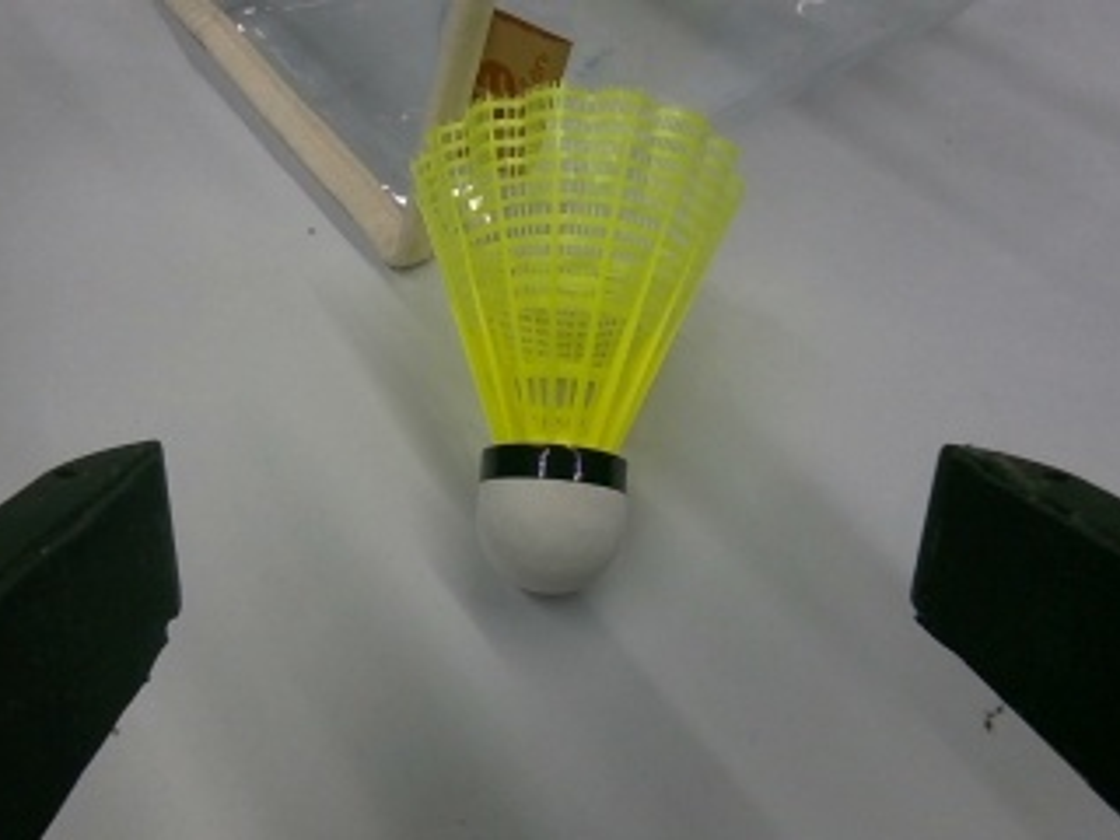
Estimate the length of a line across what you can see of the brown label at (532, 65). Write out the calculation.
Real size ≈ 1.6 cm
Endpoints: (483, 53), (561, 73)
Size in pixels = √((561 - 483)² + (73 - 53)²) = 81 px
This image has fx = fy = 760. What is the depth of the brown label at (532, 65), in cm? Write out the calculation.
Distance = focal length × real size / size in pixels = 760 × 1.6 / 81 = 15.0 cm
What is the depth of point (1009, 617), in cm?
7.7
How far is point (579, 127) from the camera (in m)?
0.128
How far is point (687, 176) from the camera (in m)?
0.128
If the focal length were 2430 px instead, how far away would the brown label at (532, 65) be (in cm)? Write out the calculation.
Distance = focal length × real size / size in pixels = 2430 × 1.6 / 81 = 48.0 cm
